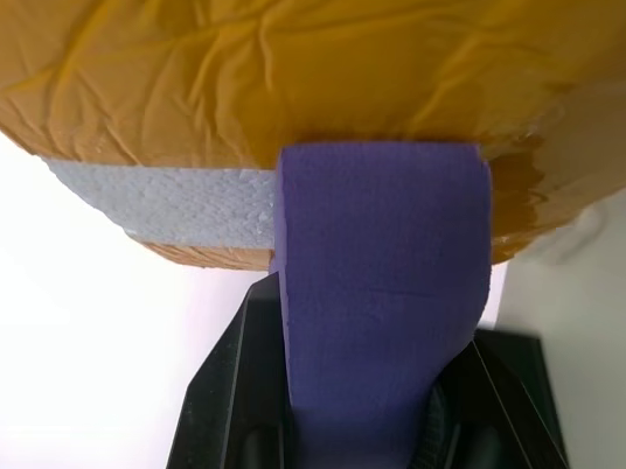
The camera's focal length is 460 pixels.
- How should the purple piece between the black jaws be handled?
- It should be held firmly but gently, so that it neither slips nor becomes marked by excess pressure.
- Is the camera more than 4 cm away from the spot at (305, 394)? Return a boolean.
- true
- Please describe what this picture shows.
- The picture shows a close view of a purple piece between black gripper jaws, in front of a pale grey, textured object partly covered in shiny brown tape, against a bright background.
- Could you estimate how far the purple foam handle at (382, 303) is from the camera?
- 5.9 cm
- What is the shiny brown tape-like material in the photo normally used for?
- Such tape is normally used to wrap, seal or hold things together.
- which is deeper the spot at (192, 258) or the spot at (383, 326)
- the spot at (192, 258)
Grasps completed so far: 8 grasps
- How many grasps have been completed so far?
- A total of 8 grasps have been completed so far.
